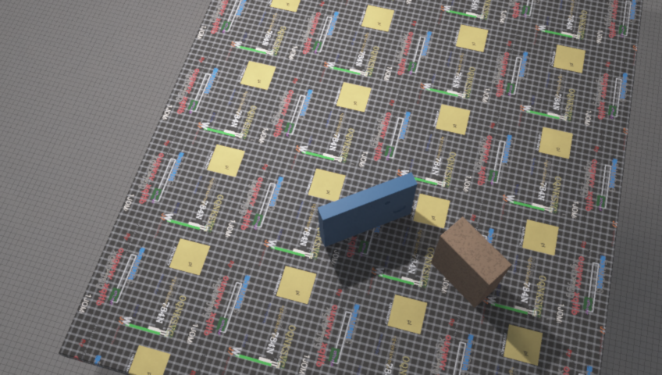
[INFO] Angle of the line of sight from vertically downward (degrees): 25
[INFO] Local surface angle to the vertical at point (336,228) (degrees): 0
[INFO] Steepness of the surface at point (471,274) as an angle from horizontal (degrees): 90
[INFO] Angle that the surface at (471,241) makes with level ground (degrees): 0
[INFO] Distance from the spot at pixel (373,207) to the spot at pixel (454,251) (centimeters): 15
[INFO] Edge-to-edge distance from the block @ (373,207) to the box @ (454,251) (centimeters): 8
